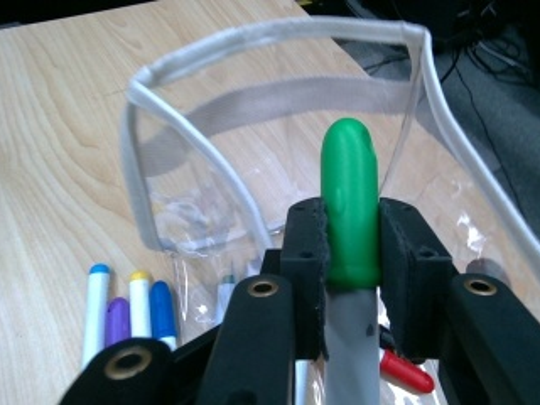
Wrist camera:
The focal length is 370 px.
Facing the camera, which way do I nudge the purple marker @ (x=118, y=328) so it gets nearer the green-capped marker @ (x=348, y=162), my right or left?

left

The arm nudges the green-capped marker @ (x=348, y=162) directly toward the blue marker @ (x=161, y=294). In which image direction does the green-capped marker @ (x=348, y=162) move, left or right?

left

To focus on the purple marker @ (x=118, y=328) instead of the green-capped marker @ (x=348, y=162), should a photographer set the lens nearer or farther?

farther

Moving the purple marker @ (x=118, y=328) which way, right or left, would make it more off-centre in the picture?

left

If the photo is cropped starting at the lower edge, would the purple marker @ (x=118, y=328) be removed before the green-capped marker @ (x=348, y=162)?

yes

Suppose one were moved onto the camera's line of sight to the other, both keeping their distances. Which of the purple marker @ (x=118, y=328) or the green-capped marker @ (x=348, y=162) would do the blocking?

the green-capped marker

